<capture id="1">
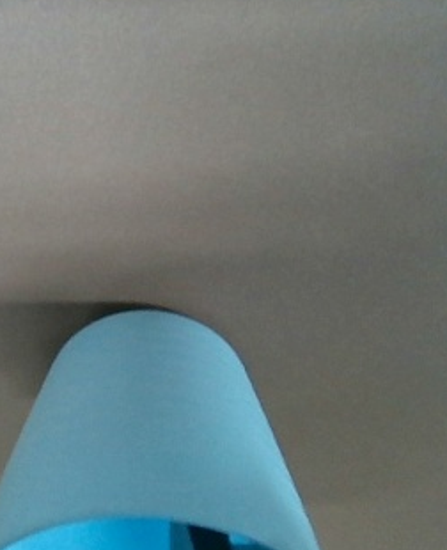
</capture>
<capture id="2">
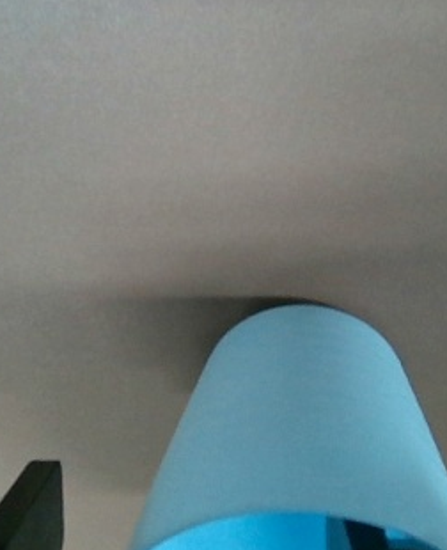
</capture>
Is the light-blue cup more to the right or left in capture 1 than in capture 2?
Left

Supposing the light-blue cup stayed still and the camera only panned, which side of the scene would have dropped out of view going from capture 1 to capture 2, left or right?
Right

